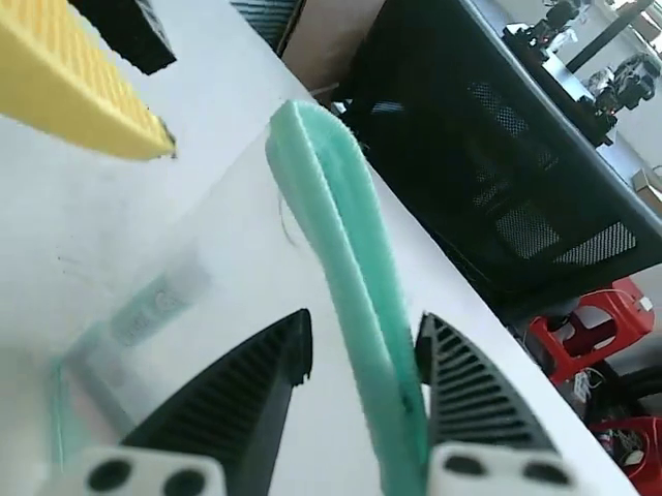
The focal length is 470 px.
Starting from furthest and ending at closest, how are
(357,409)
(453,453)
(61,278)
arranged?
(357,409), (61,278), (453,453)

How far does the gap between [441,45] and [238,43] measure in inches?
10.84

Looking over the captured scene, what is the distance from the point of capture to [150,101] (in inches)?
15.13

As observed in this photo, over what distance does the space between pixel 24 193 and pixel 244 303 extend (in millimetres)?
152

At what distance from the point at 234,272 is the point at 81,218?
10.4 cm

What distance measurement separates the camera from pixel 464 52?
620 mm

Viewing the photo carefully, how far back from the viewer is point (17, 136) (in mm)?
304

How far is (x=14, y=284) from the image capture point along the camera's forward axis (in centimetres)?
25.8

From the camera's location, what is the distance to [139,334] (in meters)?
0.281

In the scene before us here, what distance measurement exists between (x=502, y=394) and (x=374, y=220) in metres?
0.059

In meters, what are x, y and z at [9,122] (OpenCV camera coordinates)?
(-0.218, -0.083, 0.305)

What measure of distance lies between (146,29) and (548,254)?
0.647m

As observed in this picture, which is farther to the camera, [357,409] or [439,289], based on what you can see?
[439,289]

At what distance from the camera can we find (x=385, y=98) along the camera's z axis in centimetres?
70.8

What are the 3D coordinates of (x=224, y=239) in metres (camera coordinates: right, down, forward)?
(-0.088, -0.007, 0.353)

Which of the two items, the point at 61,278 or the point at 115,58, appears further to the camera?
the point at 115,58

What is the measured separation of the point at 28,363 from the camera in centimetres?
24.2

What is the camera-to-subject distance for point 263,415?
0.095 metres

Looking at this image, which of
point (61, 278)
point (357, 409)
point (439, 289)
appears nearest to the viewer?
point (61, 278)

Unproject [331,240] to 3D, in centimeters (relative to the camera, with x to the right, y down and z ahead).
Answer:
(-0.3, -0.2, 12.3)

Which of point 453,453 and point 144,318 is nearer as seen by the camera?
point 453,453

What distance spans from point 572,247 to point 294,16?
2.781ft

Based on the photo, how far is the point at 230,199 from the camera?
374 millimetres
